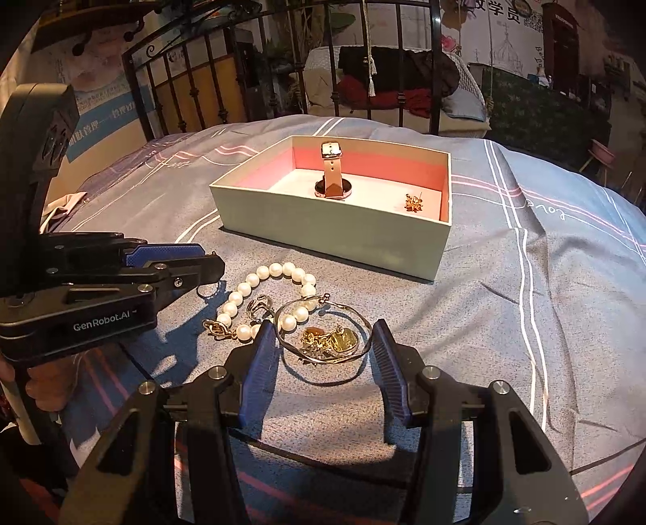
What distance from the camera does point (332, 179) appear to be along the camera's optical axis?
0.233 metres

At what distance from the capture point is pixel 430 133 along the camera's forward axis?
73.3 centimetres

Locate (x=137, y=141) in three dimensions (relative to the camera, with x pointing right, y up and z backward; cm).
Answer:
(-88.4, 57.5, -84.3)

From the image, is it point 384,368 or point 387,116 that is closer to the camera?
point 384,368

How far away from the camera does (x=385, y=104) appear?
1.096 meters

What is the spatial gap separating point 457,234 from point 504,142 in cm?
236.0

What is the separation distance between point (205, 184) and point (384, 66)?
145.3 centimetres

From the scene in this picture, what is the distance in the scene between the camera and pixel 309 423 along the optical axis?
9.6cm

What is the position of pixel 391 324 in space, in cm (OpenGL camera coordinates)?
(4.0, -3.8, -14.0)

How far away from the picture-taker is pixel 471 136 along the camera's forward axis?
107.4cm

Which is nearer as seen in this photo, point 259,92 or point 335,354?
point 335,354

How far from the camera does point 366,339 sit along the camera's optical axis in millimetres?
135

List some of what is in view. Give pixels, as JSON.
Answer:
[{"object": "silver bangle", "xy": [323, 335]}]

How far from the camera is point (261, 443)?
0.088 meters

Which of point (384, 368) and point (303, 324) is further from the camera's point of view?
point (303, 324)

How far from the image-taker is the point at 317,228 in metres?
0.178

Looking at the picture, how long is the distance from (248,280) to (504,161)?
40.5 centimetres

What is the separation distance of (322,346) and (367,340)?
0.083 ft
